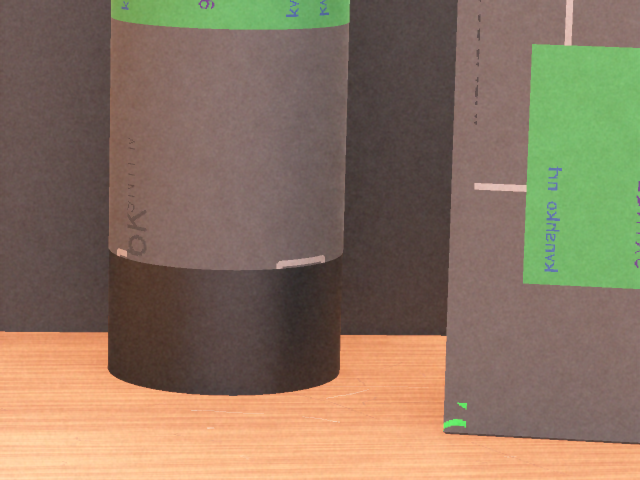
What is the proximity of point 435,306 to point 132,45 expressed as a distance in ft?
0.537

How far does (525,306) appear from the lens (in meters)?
0.730

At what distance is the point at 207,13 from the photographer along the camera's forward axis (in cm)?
76.1

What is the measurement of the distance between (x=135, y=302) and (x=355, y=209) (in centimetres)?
11.1

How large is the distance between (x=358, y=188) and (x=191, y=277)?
110 mm

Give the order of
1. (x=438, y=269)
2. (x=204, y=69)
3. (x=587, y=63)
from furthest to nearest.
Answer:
(x=438, y=269) → (x=204, y=69) → (x=587, y=63)

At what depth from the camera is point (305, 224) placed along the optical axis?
30.80 inches

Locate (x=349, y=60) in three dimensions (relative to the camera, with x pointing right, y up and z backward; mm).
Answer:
(10, 62, -859)

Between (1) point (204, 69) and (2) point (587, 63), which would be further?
(1) point (204, 69)

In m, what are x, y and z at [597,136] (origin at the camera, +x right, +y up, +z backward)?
(0.080, 0.030, -0.719)

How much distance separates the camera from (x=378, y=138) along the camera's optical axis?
0.865m

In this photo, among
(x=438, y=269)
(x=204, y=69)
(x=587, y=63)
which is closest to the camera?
(x=587, y=63)

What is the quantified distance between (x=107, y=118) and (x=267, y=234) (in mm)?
107

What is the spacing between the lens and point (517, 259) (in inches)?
28.67

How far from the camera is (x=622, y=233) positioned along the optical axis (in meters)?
0.723

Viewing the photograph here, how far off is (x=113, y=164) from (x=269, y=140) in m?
0.056

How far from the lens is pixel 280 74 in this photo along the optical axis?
30.24 inches

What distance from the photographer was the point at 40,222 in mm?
861

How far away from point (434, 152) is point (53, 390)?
168 mm

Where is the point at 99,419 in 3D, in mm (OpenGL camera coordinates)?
(-66, -54, -748)

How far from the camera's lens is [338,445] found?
0.724 meters
